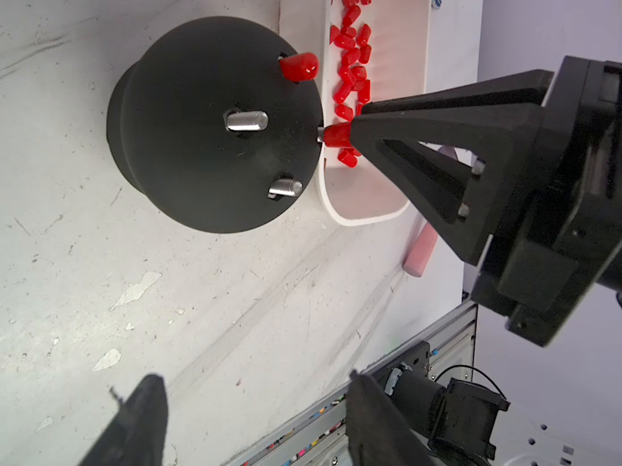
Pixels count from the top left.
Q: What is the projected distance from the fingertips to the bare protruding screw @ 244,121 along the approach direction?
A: 10.3 cm
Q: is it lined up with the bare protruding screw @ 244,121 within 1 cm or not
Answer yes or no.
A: no
